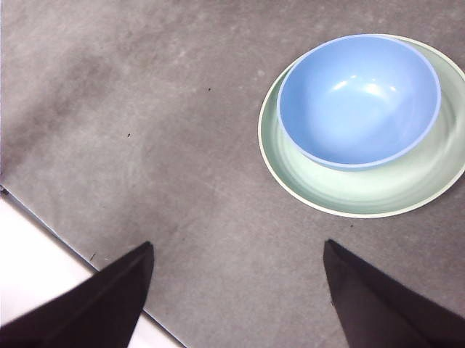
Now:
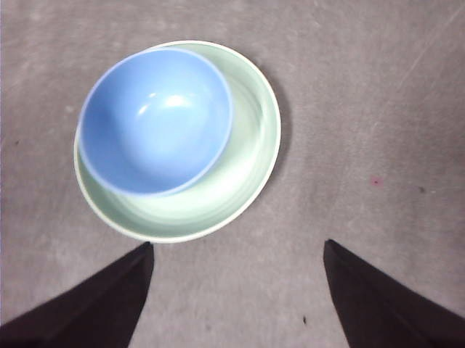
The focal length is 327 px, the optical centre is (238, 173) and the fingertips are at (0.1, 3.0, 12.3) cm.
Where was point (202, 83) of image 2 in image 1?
[409, 78]
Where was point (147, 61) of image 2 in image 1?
[358, 45]
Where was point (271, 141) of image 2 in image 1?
[458, 155]
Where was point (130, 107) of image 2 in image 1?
[324, 84]
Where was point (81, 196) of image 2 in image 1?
[250, 147]
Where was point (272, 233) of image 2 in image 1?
[427, 244]
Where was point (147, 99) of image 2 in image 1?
[344, 80]
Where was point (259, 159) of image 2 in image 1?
[438, 169]
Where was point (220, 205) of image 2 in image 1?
[378, 199]
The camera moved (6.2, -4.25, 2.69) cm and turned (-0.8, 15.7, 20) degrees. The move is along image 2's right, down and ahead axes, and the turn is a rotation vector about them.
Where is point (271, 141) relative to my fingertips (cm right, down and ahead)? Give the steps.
Match in image 1: (458, 155)
Lens distortion: small
Corrected for the turn = (458, 155) rotated by (0.8, -15.7, -20) degrees = (331, 102)
Parallax in x = 331 - 271 = 60 px
Pixels from centre = 331 - 238 = 93 px
Depth = (focal length * move right - pixels from centre * move ahead) / parallax = (327 * 6.2 - 93 * 2.69) / 60 = (2027.4 - 250.17) / 60 = 1777.23 / 60 = 29.6 cm
Right of the camera = (x - centre x) * depth / focal length = (271 - 238) * 29.6 / 327 = 3.0 cm
Down from the camera = (y - centre y) * depth / focal length = (141 - 173) * 29.6 / 327 = -2.9 cm
From the fingertips = (right, down, depth) - fingertips = (3.0, -2.9, 29.6) - (0.1, 3.0, 12.3) = (2.9, -5.9, 17.3) cm
Would closing now pinch that exact spot? no
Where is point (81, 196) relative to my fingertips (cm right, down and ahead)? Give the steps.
Match in image 1: (250, 147)
Lens distortion: small
Corrected for the turn = (250, 147) rotated by (0.8, -15.7, -20) degrees = (150, 155)
Parallax in x = 150 - 81 = 69 px
Pixels from centre = 150 - 238 = -88 px
Depth = (focal length * move right - pixels from centre * move ahead) / parallax = (327 * 6.2 - (-88) * 2.69) / 69 = (2027.4 - (-236.72)) / 69 = 2264.12 / 69 = 32.8 cm
Right of the camera = (x - centre x) * depth / focal length = (81 - 238) * 32.8 / 327 = -15.7 cm
Down from the camera = (y - centre y) * depth / focal length = (196 - 173) * 32.8 / 327 = 2.3 cm
From the fingertips = (right, down, depth) - fingertips = (-15.7, 2.3, 32.8) - (0.1, 3.0, 12.3) = (-15.8, -0.7, 20.5) cm
Would closing now pinch that exact spot? no
